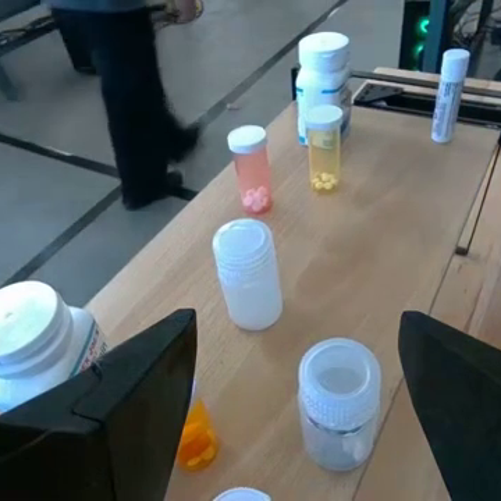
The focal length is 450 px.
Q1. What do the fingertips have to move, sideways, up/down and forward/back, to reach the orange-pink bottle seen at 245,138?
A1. 2.5 cm left / 2.5 cm up / 21.9 cm forward

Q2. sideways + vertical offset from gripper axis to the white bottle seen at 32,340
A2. 10.1 cm left / 3.6 cm down

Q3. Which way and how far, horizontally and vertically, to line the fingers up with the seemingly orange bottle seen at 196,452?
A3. 4.3 cm left / 10.5 cm down

